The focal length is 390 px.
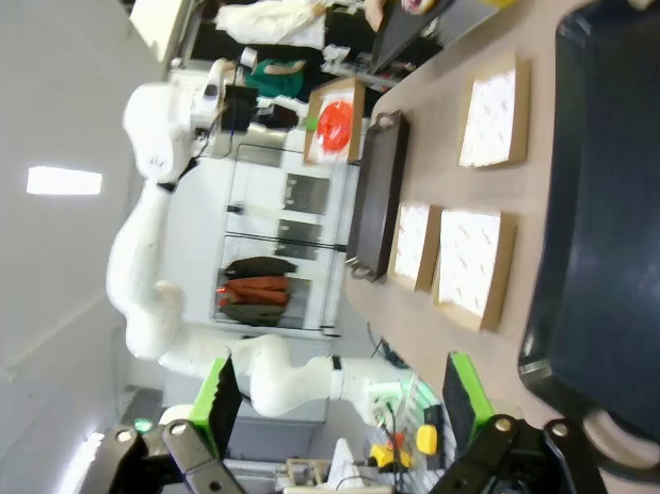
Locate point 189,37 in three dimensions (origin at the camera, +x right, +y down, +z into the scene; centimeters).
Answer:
(-174.2, -260.2, 408.4)

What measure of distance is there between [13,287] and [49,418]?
112.5 centimetres

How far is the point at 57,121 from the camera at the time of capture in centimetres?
208.6

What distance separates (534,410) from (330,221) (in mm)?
4151

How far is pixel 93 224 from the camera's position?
2947 millimetres

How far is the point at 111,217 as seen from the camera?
10.929ft

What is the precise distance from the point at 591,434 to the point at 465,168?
16.46 inches

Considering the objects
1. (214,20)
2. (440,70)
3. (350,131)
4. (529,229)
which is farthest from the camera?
(214,20)

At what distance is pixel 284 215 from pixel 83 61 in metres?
2.707

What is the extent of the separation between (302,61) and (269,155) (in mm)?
1778

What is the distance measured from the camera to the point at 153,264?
2.427 ft

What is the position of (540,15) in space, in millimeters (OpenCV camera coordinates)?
(271, -302, 384)

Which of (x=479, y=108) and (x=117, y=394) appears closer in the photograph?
(x=479, y=108)

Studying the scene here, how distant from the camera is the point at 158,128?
0.589 meters

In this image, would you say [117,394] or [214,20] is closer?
[214,20]

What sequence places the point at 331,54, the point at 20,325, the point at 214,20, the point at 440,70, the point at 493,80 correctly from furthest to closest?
the point at 331,54 > the point at 214,20 > the point at 20,325 > the point at 440,70 > the point at 493,80

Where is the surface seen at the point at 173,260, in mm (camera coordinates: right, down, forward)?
(-1768, 146, 4113)

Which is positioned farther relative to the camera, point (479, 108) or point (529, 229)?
point (479, 108)

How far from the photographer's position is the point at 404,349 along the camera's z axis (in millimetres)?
687

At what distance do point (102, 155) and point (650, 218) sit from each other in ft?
11.874

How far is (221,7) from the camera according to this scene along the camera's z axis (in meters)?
2.132

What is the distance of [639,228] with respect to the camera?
244mm

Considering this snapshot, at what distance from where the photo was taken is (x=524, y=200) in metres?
0.416
